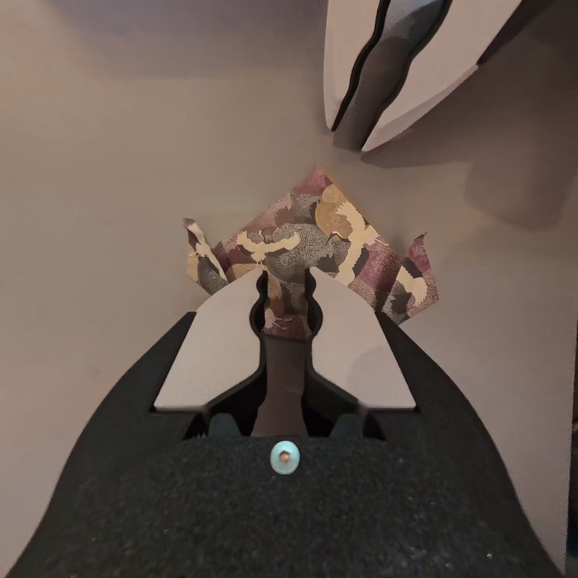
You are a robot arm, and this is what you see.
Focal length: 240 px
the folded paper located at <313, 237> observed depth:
15.1 centimetres
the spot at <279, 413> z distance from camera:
14.5 centimetres
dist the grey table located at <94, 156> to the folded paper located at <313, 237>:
16.7 centimetres
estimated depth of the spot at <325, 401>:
7.0 centimetres
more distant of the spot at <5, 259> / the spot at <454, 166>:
the spot at <5, 259>
